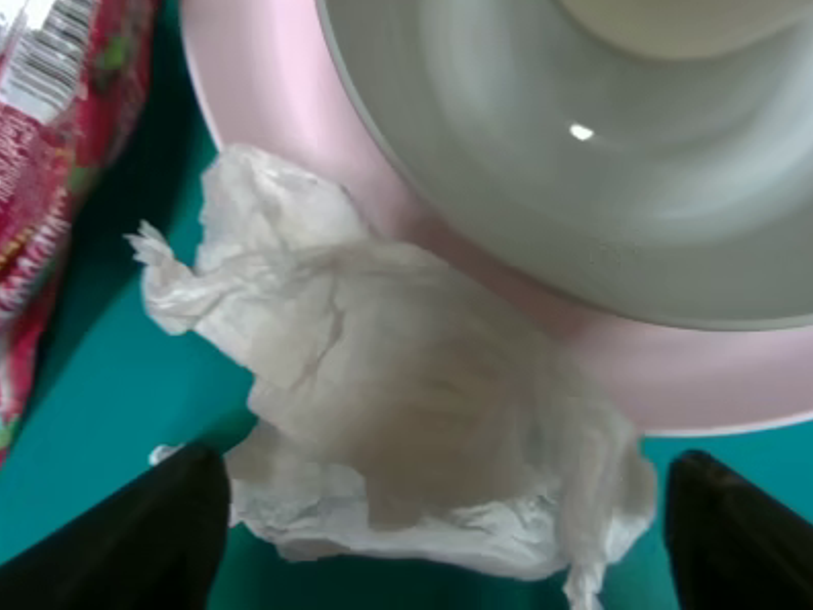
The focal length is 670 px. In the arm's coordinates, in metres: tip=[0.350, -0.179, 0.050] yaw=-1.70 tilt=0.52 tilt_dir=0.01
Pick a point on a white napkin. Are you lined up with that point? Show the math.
White napkin: at (437, 449)
Going straight down, the gripper lands at: (448, 460)
Error right in the picture: about -0.002 m
Error up in the picture: about 0.002 m
Picture right, in the arm's axes = (cos(yaw), sin(yaw)) = (cos(-1.70), sin(-1.70)) = (-0.129, -0.992)
Picture up, in the arm's axes = (-sin(yaw), cos(yaw)) = (0.992, -0.129)
Move = error right * picture right + error up * picture up = -0.002 * (-0.129, -0.992) + 0.002 * (0.992, -0.129) = (0.002, 0.002) m
New position = tip + move = (0.350, -0.179) + (0.002, 0.002) = (0.352, -0.177) m
Length of the move = sqrt(0.002^2 + 0.002^2) = 0.003 m
Lined up (within 0.02 m)? 0.003 < 0.02, so yes
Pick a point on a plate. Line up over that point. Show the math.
Plate: at (701, 383)
Going straight down, the gripper lands at: (448, 460)
Error right in the picture: about 0.046 m
Error up in the picture: about 0.009 m
Picture right, in the arm's axes = (cos(yaw), sin(yaw)) = (cos(-1.70), sin(-1.70)) = (-0.129, -0.992)
Picture up, in the arm's axes = (-sin(yaw), cos(yaw)) = (0.992, -0.129)
Move = error right * picture right + error up * picture up = 0.046 * (-0.129, -0.992) + 0.009 * (0.992, -0.129) = (0.003, -0.047) m
New position = tip + move = (0.350, -0.179) + (0.003, -0.047) = (0.353, -0.226) m
Length of the move = sqrt(0.003^2 + (-0.047)^2) = 0.047 m
Lined up to begin with (within 0.02 m)? 0.047 >= 0.02, so no
